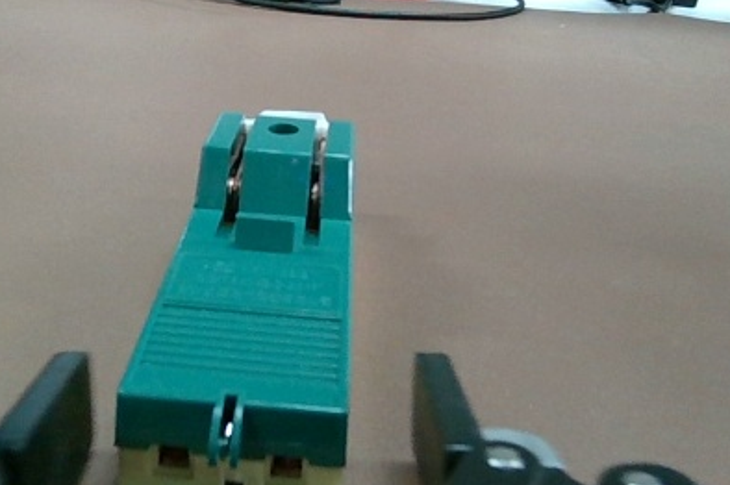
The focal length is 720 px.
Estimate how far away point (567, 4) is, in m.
0.71
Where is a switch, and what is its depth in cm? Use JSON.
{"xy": [251, 330], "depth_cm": 14.9}
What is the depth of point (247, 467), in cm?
13.5
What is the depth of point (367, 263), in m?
0.23
